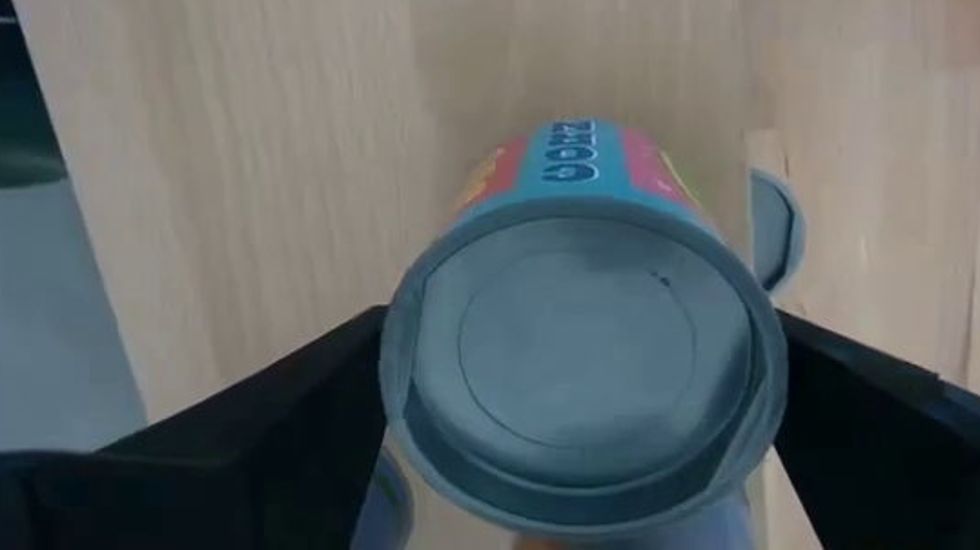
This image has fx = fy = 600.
**Question:** Could you estimate how far the blue-topped can is from the fingertips of the gripper? No need to be exact.
**Answer:** 16 mm.

